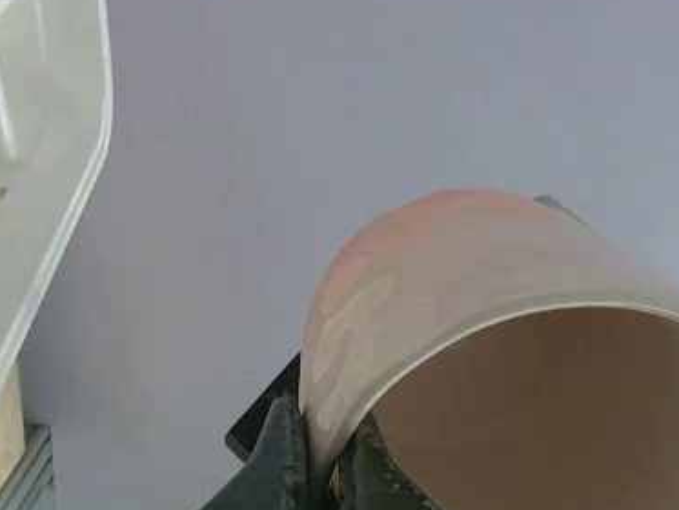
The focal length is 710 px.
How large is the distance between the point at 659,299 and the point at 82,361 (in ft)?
2.527

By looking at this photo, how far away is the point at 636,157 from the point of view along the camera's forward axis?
72.7 centimetres

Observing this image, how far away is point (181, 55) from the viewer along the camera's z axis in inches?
27.18

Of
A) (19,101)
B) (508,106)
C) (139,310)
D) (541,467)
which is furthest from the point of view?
(139,310)

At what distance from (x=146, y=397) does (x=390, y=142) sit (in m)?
0.401

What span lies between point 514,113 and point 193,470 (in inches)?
21.60

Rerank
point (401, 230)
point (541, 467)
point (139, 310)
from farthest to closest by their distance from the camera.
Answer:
point (139, 310)
point (541, 467)
point (401, 230)

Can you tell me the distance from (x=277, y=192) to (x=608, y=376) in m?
0.584

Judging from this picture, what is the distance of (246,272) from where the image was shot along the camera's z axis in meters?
0.765

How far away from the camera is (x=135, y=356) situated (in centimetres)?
79.6

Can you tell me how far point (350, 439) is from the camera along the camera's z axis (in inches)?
4.57

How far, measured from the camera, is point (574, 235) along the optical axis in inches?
5.76

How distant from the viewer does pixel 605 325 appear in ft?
0.556

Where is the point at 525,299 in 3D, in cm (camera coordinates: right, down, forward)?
(3.0, 0.7, 11.5)

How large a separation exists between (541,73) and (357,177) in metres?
0.201

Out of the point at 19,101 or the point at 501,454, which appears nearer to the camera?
the point at 501,454

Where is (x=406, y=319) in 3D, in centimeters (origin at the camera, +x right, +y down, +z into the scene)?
(1.2, 1.2, 12.5)

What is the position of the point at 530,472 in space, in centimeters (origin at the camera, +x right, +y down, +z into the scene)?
(5.0, 5.7, 18.3)

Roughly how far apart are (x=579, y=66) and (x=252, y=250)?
369 millimetres

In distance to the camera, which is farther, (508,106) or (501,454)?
(508,106)

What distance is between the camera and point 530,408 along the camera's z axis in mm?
191

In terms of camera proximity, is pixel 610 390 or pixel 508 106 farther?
pixel 508 106

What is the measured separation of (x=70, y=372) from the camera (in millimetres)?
800
